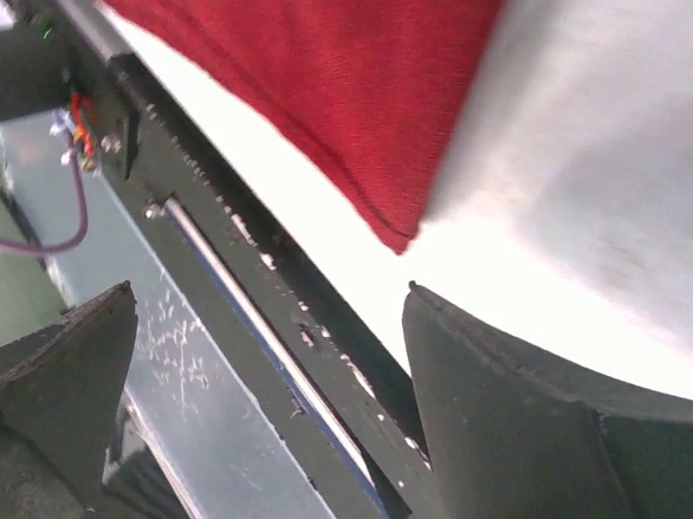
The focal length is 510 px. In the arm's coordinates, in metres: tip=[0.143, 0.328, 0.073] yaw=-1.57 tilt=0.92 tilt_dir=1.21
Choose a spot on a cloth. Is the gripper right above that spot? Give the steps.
Cloth: pixel (337, 34)
Going straight down, the gripper lands at: (383, 230)
Offset right in the picture ≈ -0.038 m
Offset up in the picture ≈ 0.057 m
Picture right, in the arm's axes = (cos(yaw), sin(yaw)) = (cos(-1.57), sin(-1.57)) = (0.001, -1.000)
Picture up, in the arm's axes = (-sin(yaw), cos(yaw)) = (1.000, 0.001)
Move = offset right × picture right + offset up × picture up = -0.038 × (0.001, -1.000) + 0.057 × (1.000, 0.001) = (0.057, 0.038) m
New position = tip + move = (0.143, 0.328) + (0.057, 0.038) = (0.200, 0.366) m
Length of the move = √(0.057² + 0.038²) = 0.069 m
Lined up (within 0.02 m)? 0.069 ≥ 0.02, so no
